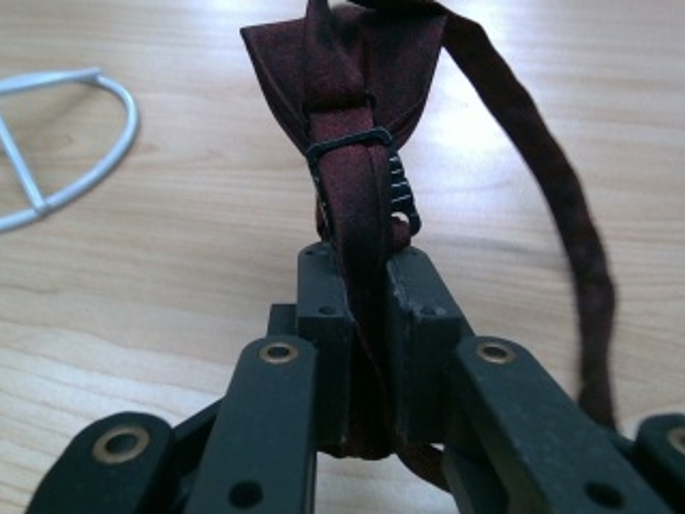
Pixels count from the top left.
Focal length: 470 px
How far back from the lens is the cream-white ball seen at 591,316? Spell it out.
Can't see any cream-white ball
Tell me the distance from the viewpoint to the bow seen at 341,65. Spell it out.
Nine centimetres
Say the depth of the strap seen at 362,266. Spell it out.
Nine centimetres
Checking: how far is the surface at 131,50 from my camera right now? Spell it out.
Thirty-one centimetres
